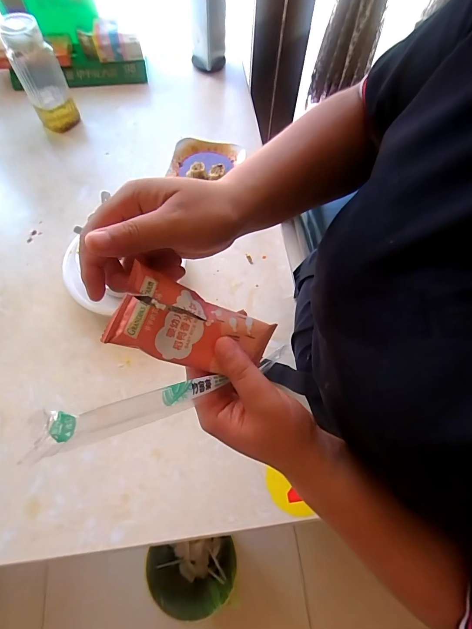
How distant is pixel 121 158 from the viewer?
783 millimetres

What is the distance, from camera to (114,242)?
0.608 ft

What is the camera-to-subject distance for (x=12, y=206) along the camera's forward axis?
0.680 metres

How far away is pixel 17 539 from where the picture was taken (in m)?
0.453

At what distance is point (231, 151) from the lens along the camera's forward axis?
2.460 ft

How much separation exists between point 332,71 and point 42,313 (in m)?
1.001

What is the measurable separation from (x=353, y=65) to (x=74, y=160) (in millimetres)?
786

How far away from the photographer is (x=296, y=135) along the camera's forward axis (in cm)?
27.5

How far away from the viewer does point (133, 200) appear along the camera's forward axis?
205 millimetres

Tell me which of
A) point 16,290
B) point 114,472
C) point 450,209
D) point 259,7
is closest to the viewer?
point 450,209

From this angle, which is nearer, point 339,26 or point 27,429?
point 27,429

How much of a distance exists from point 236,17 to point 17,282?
0.882 metres

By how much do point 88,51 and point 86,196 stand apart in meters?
0.439

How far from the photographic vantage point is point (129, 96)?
87.1 cm

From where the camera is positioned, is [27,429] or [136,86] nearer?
[27,429]

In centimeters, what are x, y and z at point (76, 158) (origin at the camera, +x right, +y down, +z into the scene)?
(-37.5, -36.6, 74.1)

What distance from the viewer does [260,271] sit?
25.29 inches

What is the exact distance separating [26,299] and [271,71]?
925 millimetres

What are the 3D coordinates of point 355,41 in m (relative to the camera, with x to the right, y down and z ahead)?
(0.312, -0.723, 0.844)

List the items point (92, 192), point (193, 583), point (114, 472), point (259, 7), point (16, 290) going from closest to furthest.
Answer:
point (114, 472) → point (16, 290) → point (92, 192) → point (259, 7) → point (193, 583)

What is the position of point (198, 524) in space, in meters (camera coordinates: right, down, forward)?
(-0.056, 0.300, 0.465)

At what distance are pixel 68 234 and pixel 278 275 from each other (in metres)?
0.445

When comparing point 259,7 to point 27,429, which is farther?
point 259,7
